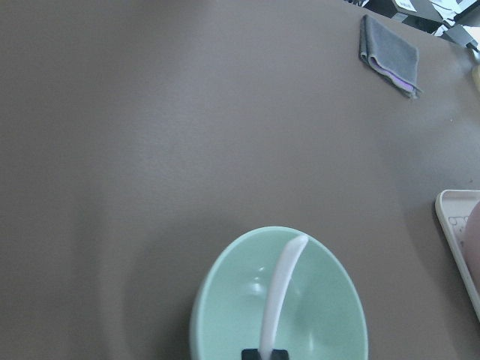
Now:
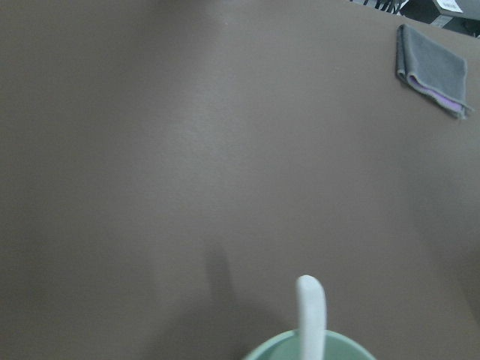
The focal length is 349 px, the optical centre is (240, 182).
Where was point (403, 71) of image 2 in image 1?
[365, 53]
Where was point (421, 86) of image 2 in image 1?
[379, 67]
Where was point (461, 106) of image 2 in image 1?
[413, 87]
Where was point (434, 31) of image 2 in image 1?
[392, 24]
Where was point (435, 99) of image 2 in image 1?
[391, 79]
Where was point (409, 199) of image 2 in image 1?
[369, 158]
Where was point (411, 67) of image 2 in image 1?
[372, 51]
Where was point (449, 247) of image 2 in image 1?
[401, 198]
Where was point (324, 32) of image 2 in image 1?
[299, 14]
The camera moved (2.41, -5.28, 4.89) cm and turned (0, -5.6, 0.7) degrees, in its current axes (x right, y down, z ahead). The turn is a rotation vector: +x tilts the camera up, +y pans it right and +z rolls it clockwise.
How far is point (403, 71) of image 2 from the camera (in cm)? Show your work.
Same point in image 1: (365, 53)
Lens distortion: small
Corrected for the turn = (365, 53) rotated by (0, 5.6, -0.7) degrees = (403, 46)
Disparity in y = 46 − 71 = -25 px
Pixels from centre = 46 − 182 = -136 px
Depth = (focal length × move down − pixels from centre × move ahead) / disparity = (349 × (-5.28) − (-136) × 4.89) / (-25) = (-1842.72 − (-665.04)) / (-25) = -1177.68 / (-25) = 47.1 cm
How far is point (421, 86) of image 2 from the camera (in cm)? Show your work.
Same point in image 1: (379, 67)
Lens distortion: small
Corrected for the turn = (379, 67) rotated by (0, 5.6, -0.7) degrees = (419, 60)
Disparity in y = 60 − 86 = -26 px
Pixels from centre = 60 − 182 = -122 px
Depth = (focal length × move down − pixels from centre × move ahead) / disparity = (349 × (-5.28) − (-122) × 4.89) / (-26) = (-1842.72 − (-596.58)) / (-26) = -1246.14 / (-26) = 47.9 cm
